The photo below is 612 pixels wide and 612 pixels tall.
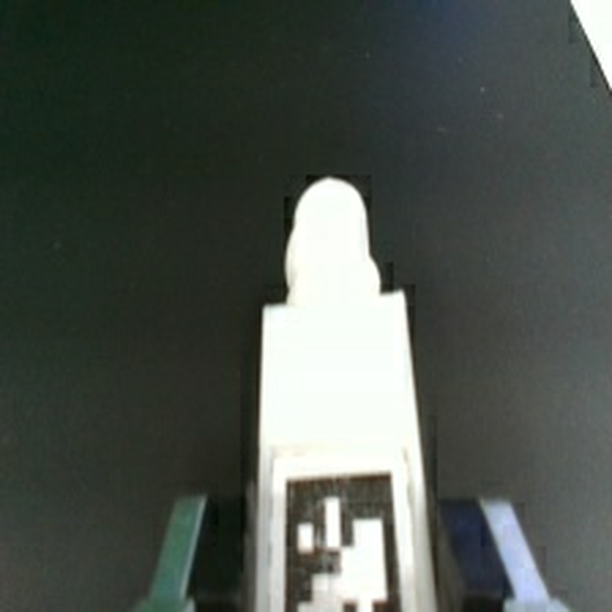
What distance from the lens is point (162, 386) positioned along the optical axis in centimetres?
12.5

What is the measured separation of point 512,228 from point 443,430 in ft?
0.15

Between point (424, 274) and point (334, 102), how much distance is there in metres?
0.05

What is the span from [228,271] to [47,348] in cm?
5.6

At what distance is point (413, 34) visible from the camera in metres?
0.17

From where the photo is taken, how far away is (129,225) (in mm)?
147

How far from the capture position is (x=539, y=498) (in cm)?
10.6

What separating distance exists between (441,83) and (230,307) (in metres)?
0.09

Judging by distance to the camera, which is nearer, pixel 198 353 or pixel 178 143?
pixel 198 353

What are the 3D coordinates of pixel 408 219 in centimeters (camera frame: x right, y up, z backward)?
(3.2, 1.5, -13.9)

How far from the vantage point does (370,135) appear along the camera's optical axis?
0.501 ft

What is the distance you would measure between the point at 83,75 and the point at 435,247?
0.477 ft

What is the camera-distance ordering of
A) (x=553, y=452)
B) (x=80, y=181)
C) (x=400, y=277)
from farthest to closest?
(x=80, y=181) > (x=400, y=277) > (x=553, y=452)

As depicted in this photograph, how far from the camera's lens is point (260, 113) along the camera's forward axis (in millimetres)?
161

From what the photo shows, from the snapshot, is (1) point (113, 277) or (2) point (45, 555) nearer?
(2) point (45, 555)

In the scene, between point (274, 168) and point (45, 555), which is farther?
point (274, 168)

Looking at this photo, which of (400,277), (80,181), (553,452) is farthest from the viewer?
(80,181)

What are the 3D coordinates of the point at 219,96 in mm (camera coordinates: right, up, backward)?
(-35, 44, -166)

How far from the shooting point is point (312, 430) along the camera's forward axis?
0.08m

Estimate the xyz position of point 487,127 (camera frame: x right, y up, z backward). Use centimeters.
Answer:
(6.1, 3.4, -14.9)

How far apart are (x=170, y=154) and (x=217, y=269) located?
0.123ft

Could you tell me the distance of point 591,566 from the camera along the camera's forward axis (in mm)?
100

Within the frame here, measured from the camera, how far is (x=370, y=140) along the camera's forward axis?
15.2 cm
